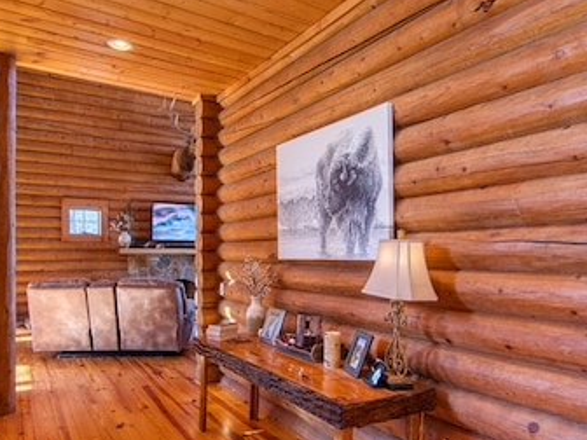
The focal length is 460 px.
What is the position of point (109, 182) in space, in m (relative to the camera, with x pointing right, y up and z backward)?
(-3.52, 0.68, -8.84)

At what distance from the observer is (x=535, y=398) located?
182 centimetres

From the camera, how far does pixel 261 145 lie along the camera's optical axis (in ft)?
13.0

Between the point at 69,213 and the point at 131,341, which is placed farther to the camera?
the point at 69,213

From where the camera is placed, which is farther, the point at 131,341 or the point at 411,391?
the point at 131,341

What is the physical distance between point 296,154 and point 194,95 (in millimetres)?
1955

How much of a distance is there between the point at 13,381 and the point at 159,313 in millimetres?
2005

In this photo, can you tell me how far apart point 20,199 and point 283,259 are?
6514mm

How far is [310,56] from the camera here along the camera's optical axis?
3426mm

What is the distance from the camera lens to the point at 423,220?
240 centimetres

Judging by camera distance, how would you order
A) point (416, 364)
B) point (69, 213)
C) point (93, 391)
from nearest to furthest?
point (416, 364) < point (93, 391) < point (69, 213)

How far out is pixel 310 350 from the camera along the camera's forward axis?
278 centimetres

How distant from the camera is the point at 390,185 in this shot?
8.43 feet

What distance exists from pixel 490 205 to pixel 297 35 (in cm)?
209

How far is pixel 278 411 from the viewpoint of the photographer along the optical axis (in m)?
3.46

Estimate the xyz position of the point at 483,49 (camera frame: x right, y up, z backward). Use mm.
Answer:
(846, 752, -2158)

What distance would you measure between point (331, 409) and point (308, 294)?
4.46ft

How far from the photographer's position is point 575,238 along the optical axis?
176 centimetres

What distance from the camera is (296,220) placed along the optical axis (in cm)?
336

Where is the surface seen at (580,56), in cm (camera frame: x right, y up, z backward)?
(106, 60, -179)

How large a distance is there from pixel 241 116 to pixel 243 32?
100cm

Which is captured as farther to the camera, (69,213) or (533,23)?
(69,213)

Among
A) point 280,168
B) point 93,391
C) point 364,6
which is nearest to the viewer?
point 364,6
